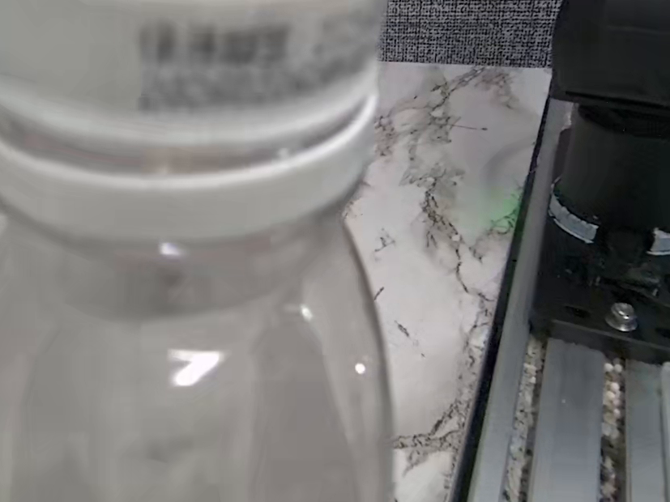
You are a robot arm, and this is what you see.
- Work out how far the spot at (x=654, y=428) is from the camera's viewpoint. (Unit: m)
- 0.272 meters
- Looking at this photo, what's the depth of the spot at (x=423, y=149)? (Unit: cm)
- 45.5 centimeters
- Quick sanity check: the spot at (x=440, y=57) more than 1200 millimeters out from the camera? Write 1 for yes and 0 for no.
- 0
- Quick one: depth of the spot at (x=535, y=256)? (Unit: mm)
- 350 millimeters
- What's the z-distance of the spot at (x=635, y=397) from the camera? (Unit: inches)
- 11.2 inches
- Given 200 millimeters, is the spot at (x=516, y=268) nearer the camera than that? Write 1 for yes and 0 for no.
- 0
